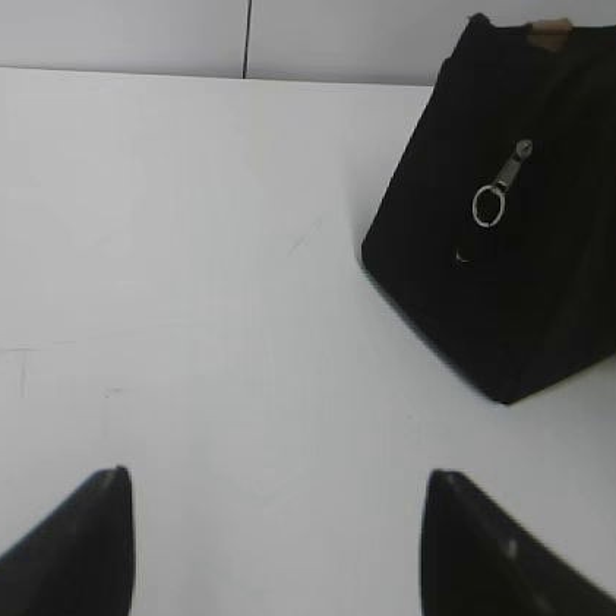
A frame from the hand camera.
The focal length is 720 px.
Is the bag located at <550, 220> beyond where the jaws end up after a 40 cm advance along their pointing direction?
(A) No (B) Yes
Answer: A
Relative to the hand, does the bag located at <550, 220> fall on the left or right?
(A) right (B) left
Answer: A
